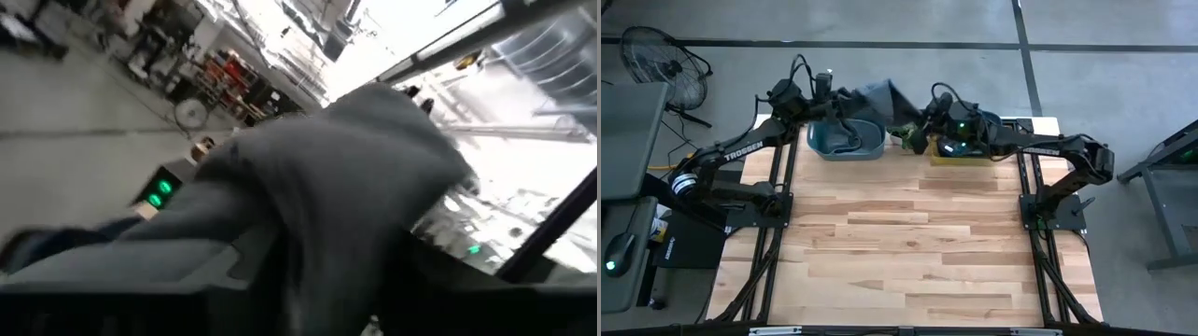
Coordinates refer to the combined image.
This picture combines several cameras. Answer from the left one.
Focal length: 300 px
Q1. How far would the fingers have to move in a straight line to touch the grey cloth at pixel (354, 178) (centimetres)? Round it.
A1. Roughly 3 centimetres.

